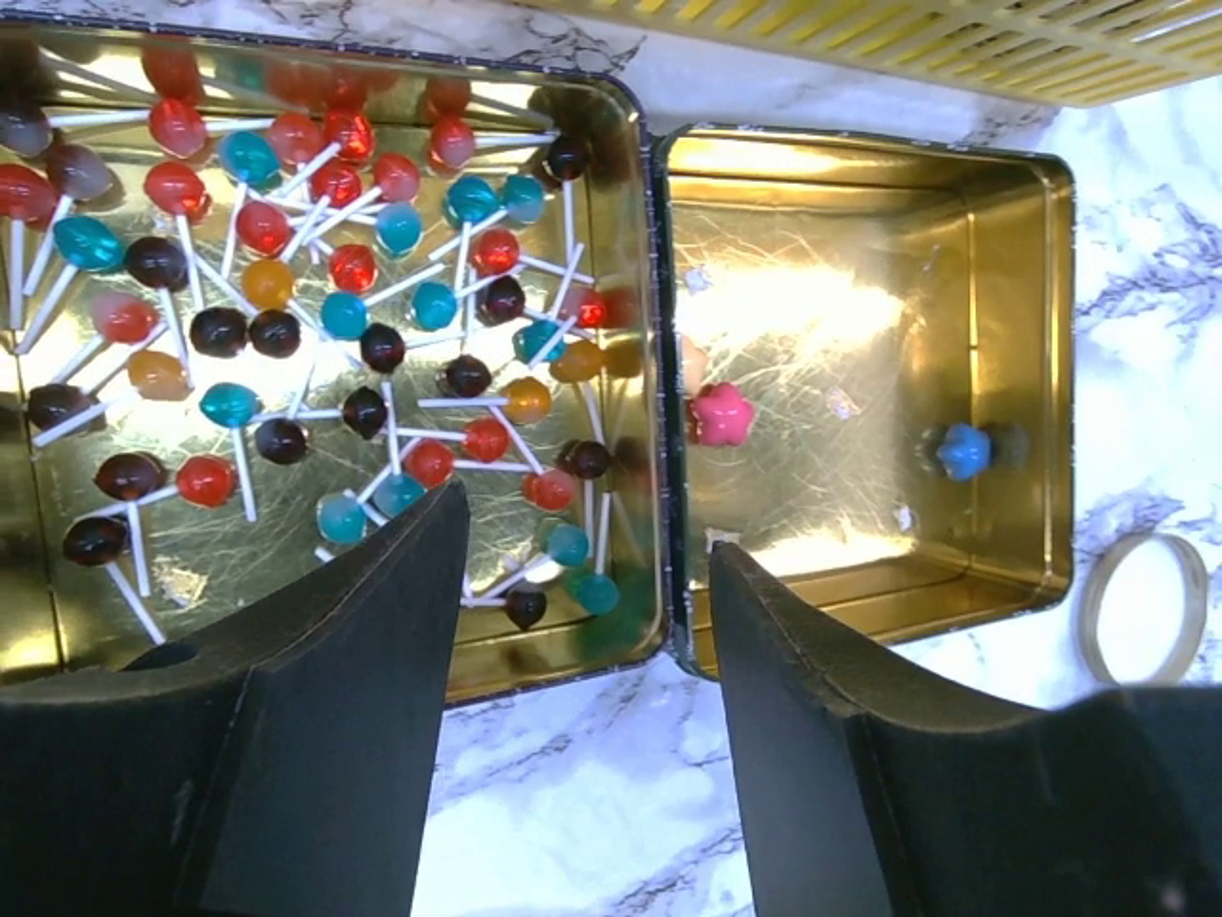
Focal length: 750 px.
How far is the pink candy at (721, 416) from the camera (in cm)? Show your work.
Real size ~ 2.3 cm
Endpoints: (721, 383), (721, 446)
Apparent size = 446 - 383 = 63 px
Distance from the camera = focal length * real size / apparent size = 750 * 2.3 / 63 = 27.4 cm
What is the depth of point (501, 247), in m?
0.241
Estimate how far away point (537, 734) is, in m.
0.270
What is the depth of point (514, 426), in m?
0.257
